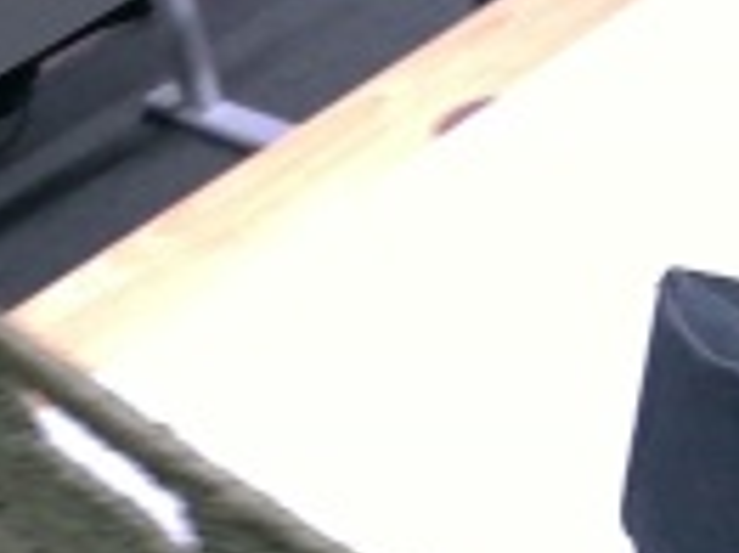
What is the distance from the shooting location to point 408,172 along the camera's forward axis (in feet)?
1.740

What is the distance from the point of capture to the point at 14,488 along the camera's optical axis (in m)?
0.347

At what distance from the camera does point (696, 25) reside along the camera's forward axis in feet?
1.924

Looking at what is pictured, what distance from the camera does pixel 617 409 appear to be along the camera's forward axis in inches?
15.48

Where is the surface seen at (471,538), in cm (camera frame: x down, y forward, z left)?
(7.6, 35.9, -2.8)

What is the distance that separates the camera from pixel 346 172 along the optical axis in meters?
0.561

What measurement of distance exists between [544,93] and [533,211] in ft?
0.303

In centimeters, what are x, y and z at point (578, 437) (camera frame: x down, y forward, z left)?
(4.9, 38.5, -6.1)

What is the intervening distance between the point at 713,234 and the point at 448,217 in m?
0.096

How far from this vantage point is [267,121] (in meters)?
1.944

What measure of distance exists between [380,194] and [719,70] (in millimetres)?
149

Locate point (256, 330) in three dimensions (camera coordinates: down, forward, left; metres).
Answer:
(0.020, 0.459, 0.043)

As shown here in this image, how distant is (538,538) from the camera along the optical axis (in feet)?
1.164

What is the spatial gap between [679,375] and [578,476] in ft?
0.897

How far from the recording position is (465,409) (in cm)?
40.4

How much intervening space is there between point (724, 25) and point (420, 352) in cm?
24.1

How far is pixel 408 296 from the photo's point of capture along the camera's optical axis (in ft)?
1.508
